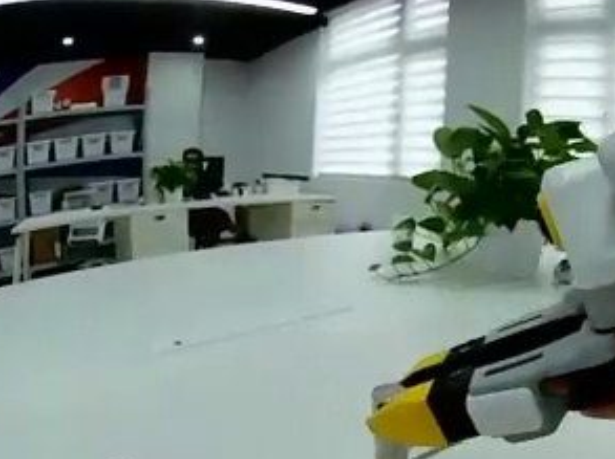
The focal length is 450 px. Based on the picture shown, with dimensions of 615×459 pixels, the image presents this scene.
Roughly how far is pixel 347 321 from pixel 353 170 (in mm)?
3602

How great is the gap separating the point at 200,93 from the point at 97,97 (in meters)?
1.32

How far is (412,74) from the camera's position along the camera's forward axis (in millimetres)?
3460

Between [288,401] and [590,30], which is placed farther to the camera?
[590,30]

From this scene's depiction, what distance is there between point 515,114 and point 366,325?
2.55 meters

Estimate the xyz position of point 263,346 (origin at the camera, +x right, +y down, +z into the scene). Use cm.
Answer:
(-5.1, 13.2, 49.1)

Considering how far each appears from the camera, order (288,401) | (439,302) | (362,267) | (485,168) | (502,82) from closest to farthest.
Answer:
(288,401), (439,302), (485,168), (362,267), (502,82)

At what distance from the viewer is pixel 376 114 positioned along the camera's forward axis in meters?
3.83

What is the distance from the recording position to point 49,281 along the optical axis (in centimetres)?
86.1

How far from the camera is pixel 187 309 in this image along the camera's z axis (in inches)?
25.11

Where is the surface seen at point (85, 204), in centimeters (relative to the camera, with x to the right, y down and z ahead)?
(-253.8, -42.2, 465.6)

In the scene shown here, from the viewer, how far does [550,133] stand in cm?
79.1

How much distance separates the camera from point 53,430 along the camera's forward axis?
1.008 ft

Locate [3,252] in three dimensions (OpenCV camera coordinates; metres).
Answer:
(-3.435, 0.006, 4.167)

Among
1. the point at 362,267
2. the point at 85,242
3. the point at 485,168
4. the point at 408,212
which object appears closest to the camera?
the point at 485,168

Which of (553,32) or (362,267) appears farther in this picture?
(553,32)

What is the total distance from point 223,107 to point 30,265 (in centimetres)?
306.1

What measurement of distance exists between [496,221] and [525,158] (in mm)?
158

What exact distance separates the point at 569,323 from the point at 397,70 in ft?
12.38

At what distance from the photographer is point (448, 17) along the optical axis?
3049mm

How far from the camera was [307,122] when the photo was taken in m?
4.76

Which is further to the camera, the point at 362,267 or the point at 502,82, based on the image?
the point at 502,82

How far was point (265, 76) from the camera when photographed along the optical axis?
554.5 cm
